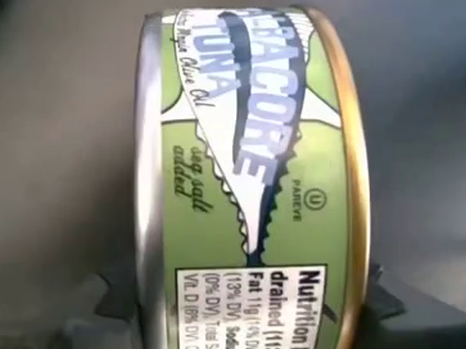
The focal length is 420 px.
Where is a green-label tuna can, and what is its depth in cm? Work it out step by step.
Position in the image: (254, 202)
Endpoints: (136, 199), (367, 194)
Size in pixels = sqrt((367 - 136)^2 + (199 - 194)^2) = 231 px
Actual size ≈ 3.5 cm
Depth = focal length * actual size / size in pixels = 420 * 3.5 / 231 = 6.4 cm
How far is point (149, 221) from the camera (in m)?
0.061
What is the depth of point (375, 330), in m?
0.061
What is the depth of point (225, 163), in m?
0.061
